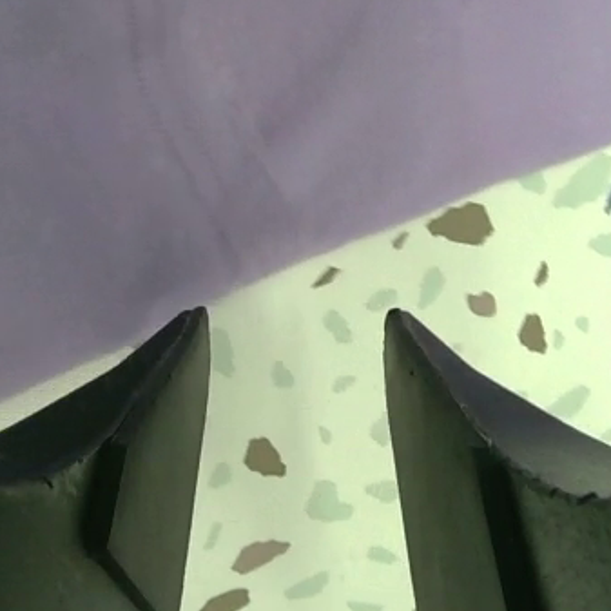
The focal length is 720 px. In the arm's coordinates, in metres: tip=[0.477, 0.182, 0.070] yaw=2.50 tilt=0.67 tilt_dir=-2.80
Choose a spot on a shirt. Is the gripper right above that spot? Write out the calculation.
Shirt: pixel (160, 29)
Spot straight below the gripper: (215, 245)
Offset right in the image ≈ -0.013 m
Offset up in the image ≈ 0.058 m
Image right, in the arm's axes = (cos(yaw), sin(yaw)) = (cos(2.50), sin(2.50)) = (-0.801, 0.598)
Image up, in the arm's axes = (-sin(yaw), cos(yaw)) = (-0.598, -0.801)
Move = offset right × image right + offset up × image up = -0.013 × (-0.801, 0.598) + 0.058 × (-0.598, -0.801) = (-0.024, -0.054) m
Target = tip + move = (0.477, 0.182) + (-0.024, -0.054) = (0.453, 0.128) m
Length of the move = √((-0.024)² + (-0.054)²) = 0.059 m
Lined up (within 0.02 m)? 0.059 ≥ 0.02, so no
